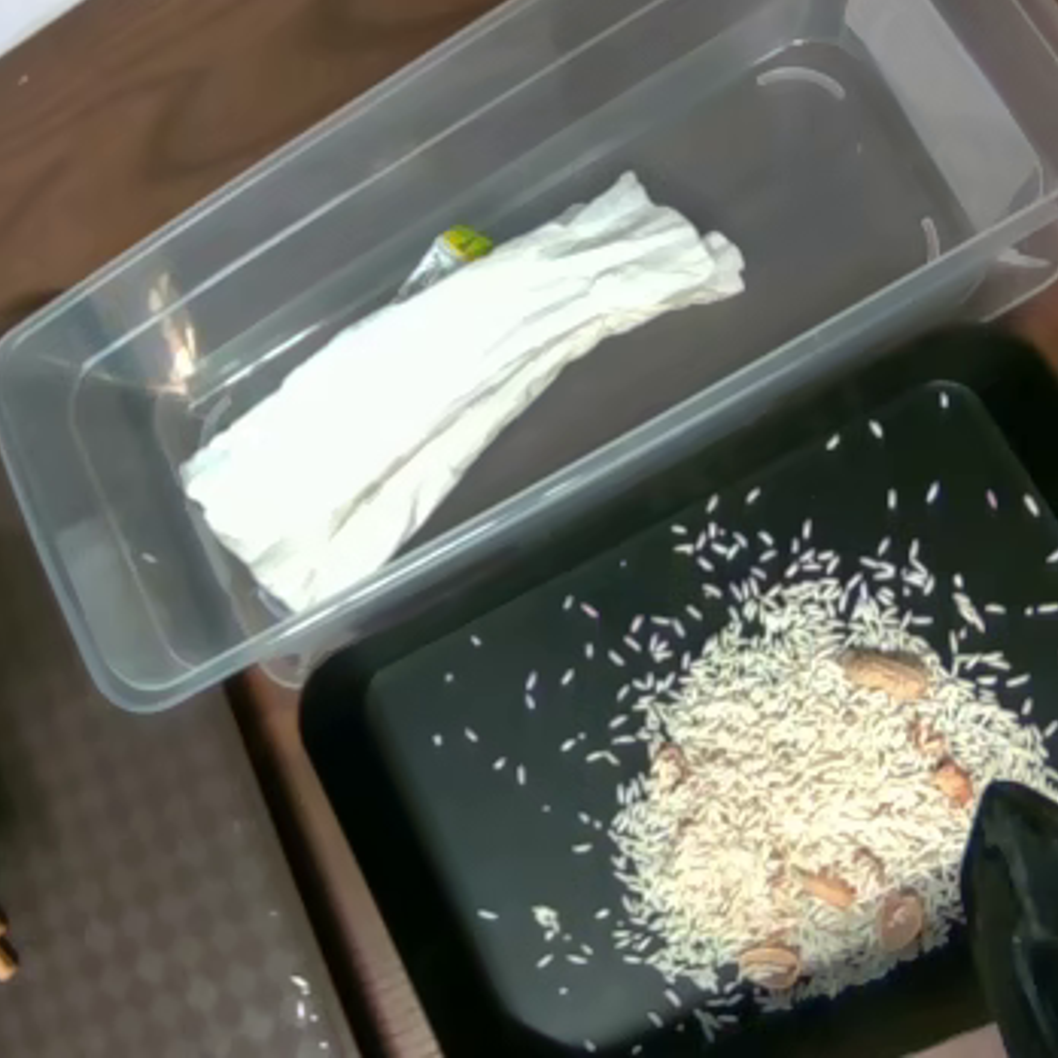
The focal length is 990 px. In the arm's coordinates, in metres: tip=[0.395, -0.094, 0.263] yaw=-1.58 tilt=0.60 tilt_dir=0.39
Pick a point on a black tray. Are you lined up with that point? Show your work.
Black tray: at (463, 834)
Where the gripper would land if it went straight down: (662, 695)
Gap right in the image ≈ -0.073 m
Gap up in the image ≈ -0.053 m
Image right, in the arm's axes = (cos(yaw), sin(yaw)) = (cos(-1.58), sin(-1.58)) = (-0.009, -1.000)
Image up, in the arm's axes = (-sin(yaw), cos(yaw)) = (1.000, -0.009)
Move = gap right * image right + gap up * image up = -0.073 * (-0.009, -1.000) + (-0.053) * (1.000, -0.009) = (-0.052, 0.073) m
Goal = tip + move = (0.395, -0.094) + (-0.052, 0.073) = (0.343, -0.021) m
Distance to move = sqrt((-0.052)^2 + 0.073^2) = 0.090 m
Lined up (within 0.02 m)? 0.090 >= 0.02, so no
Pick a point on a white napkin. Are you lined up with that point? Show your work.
White napkin: at (323, 478)
Where the gripper would land if it went straight down: (662, 695)
Gap right in the image ≈ -0.114 m
Gap up in the image ≈ 0.075 m
Image right, in the arm's axes = (cos(yaw), sin(yaw)) = (cos(-1.58), sin(-1.58)) = (-0.009, -1.000)
Image up, in the arm's axes = (-sin(yaw), cos(yaw)) = (1.000, -0.009)
Move = gap right * image right + gap up * image up = -0.114 * (-0.009, -1.000) + 0.075 * (1.000, -0.009) = (0.076, 0.113) m
Goal = tip + move = (0.395, -0.094) + (0.076, 0.113) = (0.471, 0.019) m
Distance to move = sqrt(0.076^2 + 0.113^2) = 0.136 m
Lined up (within 0.02 m)? 0.136 >= 0.02, so no
